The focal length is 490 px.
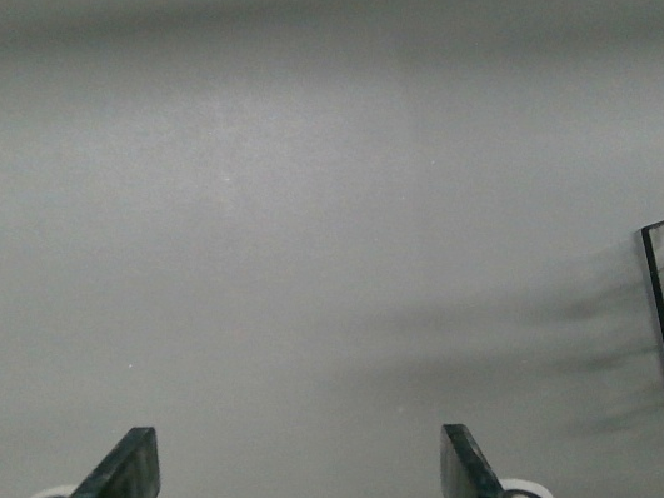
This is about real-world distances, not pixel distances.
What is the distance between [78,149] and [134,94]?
90 mm

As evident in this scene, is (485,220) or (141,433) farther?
(485,220)

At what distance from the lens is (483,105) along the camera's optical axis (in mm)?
544

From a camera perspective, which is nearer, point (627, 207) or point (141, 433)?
point (141, 433)

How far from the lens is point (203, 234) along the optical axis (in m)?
0.558

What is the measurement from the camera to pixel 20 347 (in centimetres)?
57.2

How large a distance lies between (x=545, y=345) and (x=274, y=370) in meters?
0.321

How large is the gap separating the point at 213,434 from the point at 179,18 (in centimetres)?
48.0

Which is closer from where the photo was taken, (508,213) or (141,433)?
(141,433)

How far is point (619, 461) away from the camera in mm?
570

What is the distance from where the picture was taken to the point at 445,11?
53.7 centimetres

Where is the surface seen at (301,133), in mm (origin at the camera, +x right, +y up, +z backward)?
(-34, 128, -549)

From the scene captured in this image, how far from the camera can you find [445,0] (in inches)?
21.13

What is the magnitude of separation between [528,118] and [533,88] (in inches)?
1.28

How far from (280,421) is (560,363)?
0.340 metres

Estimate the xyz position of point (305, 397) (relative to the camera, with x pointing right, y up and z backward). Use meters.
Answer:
(-0.031, -0.177, -0.571)

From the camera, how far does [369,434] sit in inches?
22.55

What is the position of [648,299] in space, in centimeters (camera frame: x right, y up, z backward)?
(36.7, -5.9, -55.6)

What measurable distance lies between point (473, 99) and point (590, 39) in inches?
5.56

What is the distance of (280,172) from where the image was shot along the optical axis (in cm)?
55.2

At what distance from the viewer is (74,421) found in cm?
57.8
